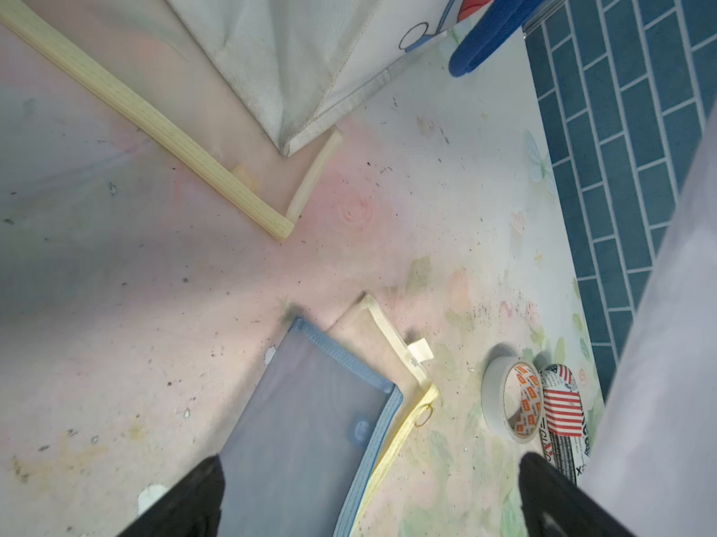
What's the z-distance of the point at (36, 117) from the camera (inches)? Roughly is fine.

It's roughly 7 inches from the lens.

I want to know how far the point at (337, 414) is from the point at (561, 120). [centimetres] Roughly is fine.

I'd say 67 centimetres.

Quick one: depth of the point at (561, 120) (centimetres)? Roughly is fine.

It's roughly 60 centimetres from the lens.

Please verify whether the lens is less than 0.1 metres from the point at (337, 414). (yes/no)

no

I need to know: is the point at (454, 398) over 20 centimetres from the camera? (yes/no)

yes

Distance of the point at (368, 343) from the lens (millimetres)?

It's roughly 271 millimetres from the lens.

